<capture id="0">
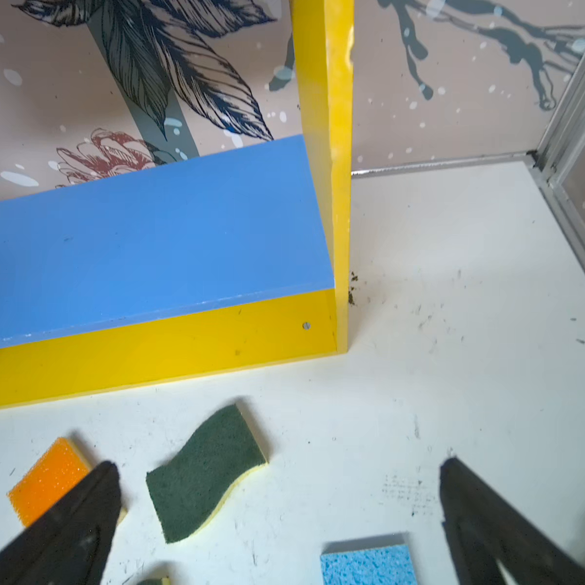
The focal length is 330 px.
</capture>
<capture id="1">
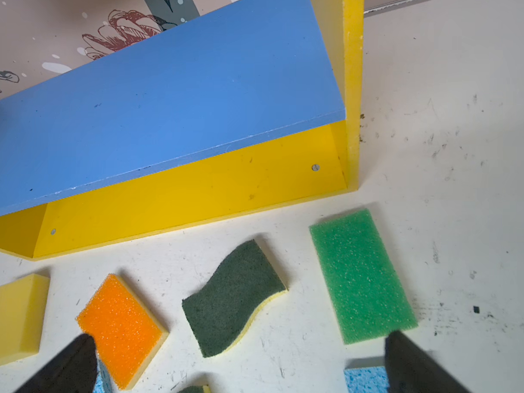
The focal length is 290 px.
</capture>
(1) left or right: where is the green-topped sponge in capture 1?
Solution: right
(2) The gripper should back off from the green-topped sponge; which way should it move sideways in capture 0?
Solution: right
